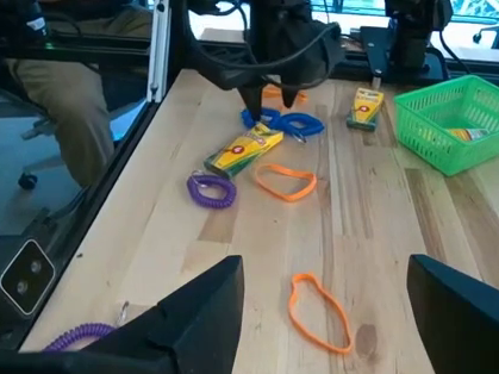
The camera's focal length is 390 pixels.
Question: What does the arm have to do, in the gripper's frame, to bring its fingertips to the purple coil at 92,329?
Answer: left 6.3 inches, then down 5.1 inches, then forward 5.3 inches

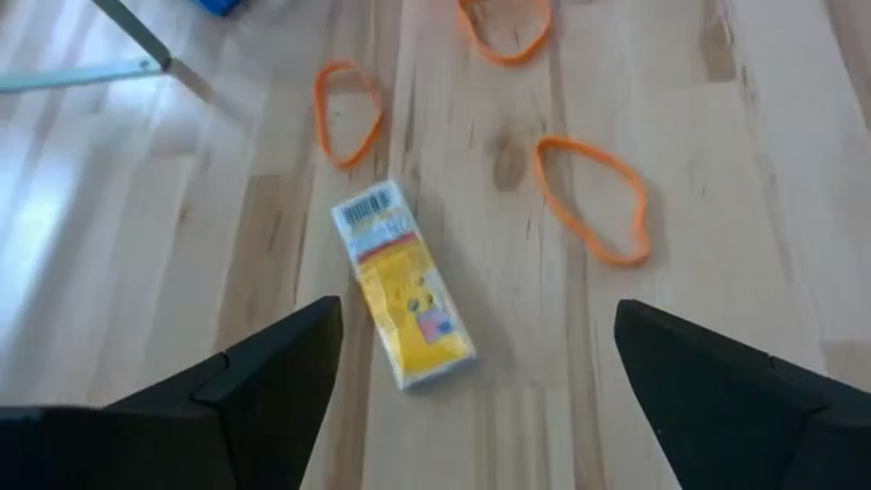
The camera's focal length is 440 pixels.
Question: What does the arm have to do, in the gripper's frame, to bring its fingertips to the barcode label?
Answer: left 1.7 inches, then up 0.1 inches, then forward 4.5 inches

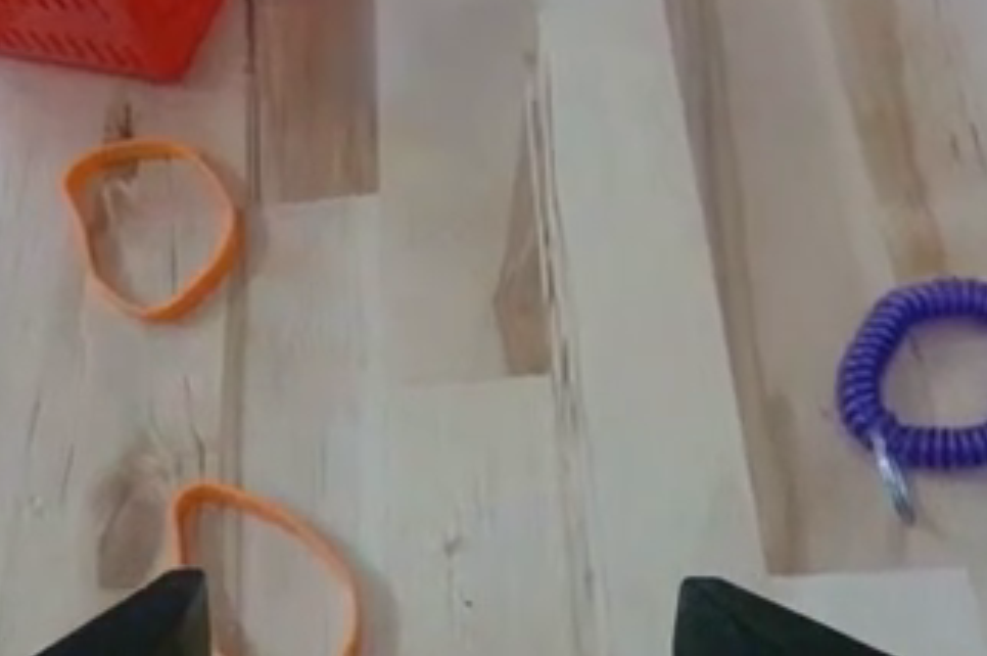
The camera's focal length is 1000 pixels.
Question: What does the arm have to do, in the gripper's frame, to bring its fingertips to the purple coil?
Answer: right 5.3 inches, then up 0.4 inches, then forward 5.6 inches

